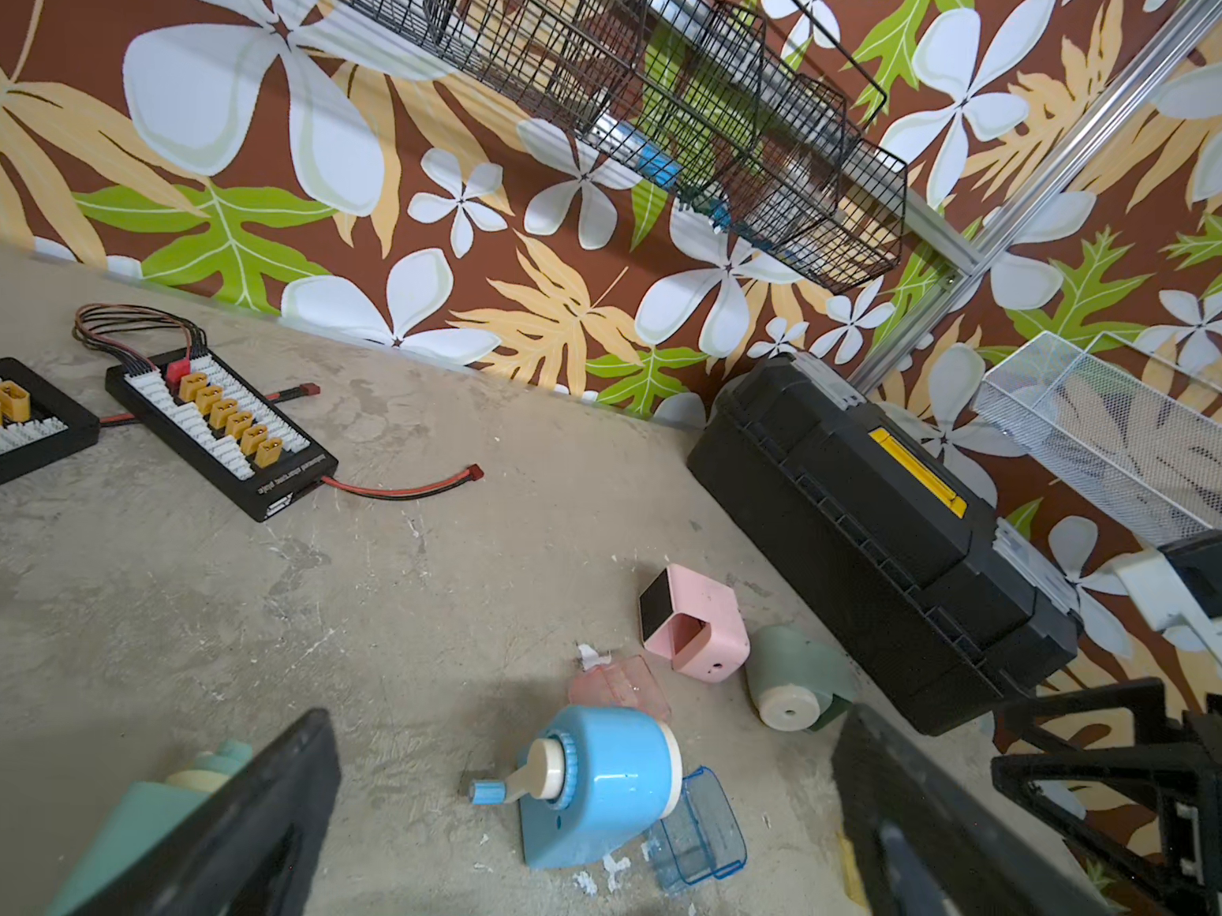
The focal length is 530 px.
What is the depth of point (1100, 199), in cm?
69.7
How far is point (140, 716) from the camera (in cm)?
25.7
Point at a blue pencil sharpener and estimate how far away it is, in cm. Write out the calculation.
Position in the image: (592, 788)
Opposite edges: (522, 838), (662, 724)
Size in pixels = √((662 − 522)² + (838 − 724)²) = 181 px
Real size ≈ 9.8 cm
Distance from the camera = focal length × real size / size in pixels = 530 × 9.8 / 181 = 28.7 cm
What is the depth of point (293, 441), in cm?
39.5
